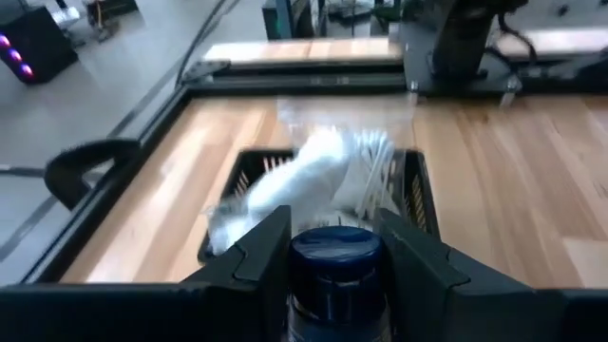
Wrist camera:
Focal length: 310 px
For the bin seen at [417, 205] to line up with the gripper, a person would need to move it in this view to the left.
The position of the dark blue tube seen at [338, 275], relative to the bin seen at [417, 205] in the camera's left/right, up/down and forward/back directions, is 73 mm left, 3 mm down and 145 mm back.
